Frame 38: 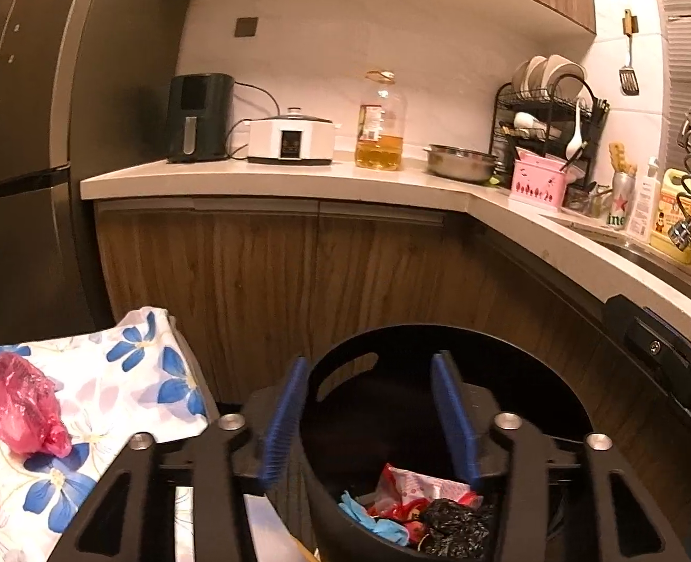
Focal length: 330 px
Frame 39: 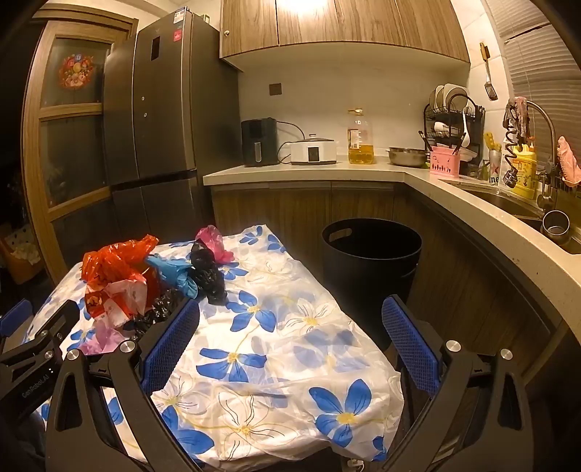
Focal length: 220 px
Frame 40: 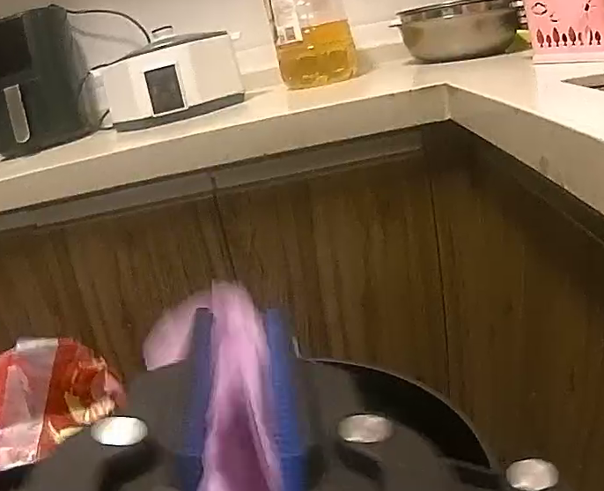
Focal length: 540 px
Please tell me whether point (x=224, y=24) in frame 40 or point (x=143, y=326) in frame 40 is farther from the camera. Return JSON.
{"answer": "point (x=224, y=24) in frame 40"}

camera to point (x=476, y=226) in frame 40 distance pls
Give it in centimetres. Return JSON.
{"answer_cm": 72.8}

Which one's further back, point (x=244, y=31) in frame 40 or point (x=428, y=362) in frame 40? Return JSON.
{"answer": "point (x=244, y=31) in frame 40"}

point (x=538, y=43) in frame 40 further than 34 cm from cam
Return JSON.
{"answer": true}

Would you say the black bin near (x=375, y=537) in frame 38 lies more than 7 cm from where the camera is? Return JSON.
{"answer": true}

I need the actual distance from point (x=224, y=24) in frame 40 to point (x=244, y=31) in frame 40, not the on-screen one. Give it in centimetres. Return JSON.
{"answer_cm": 4.8}

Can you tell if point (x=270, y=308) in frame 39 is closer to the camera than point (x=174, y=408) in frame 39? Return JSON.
{"answer": false}

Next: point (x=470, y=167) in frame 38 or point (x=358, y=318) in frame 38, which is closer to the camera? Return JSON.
{"answer": "point (x=358, y=318) in frame 38"}

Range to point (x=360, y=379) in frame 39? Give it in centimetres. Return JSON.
{"answer_cm": 23.4}

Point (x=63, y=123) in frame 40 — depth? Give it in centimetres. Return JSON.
{"answer_cm": 104.5}

